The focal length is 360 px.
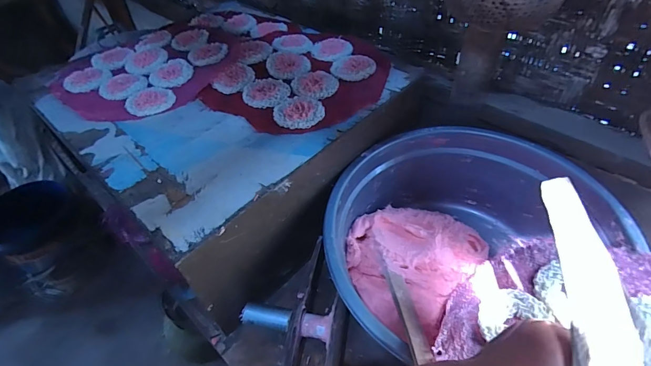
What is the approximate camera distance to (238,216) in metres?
0.446

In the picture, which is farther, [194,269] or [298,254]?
[298,254]

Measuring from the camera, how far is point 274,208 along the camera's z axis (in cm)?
49.4

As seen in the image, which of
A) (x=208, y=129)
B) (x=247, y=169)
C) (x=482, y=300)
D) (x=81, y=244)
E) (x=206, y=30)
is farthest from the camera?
(x=81, y=244)

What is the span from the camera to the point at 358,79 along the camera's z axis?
63.4 cm

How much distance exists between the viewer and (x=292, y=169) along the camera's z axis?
0.499 meters

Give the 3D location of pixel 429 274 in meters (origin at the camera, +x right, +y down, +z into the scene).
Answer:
(0.156, 0.137, 0.538)

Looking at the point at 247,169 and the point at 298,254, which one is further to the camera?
the point at 298,254

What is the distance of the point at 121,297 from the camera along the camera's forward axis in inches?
55.61

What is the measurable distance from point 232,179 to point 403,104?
32.2cm

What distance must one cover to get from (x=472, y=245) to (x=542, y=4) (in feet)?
1.198

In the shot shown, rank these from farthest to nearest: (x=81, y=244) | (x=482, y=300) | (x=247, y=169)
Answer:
(x=81, y=244) > (x=247, y=169) > (x=482, y=300)

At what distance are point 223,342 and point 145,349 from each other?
3.244 feet

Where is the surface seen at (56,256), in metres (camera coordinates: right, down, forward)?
(-1.015, 0.276, 1.346)

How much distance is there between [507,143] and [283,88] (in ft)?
1.309

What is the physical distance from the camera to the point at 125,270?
140.7cm

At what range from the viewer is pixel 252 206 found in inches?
18.01

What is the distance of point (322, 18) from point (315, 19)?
0.107 feet

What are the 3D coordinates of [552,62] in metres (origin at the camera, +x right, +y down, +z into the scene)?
(0.433, -0.230, 0.682)

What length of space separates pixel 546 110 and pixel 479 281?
473 mm

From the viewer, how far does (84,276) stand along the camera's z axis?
1446 mm

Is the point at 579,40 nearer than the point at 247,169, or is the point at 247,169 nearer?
the point at 247,169

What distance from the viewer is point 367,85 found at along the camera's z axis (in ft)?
2.040
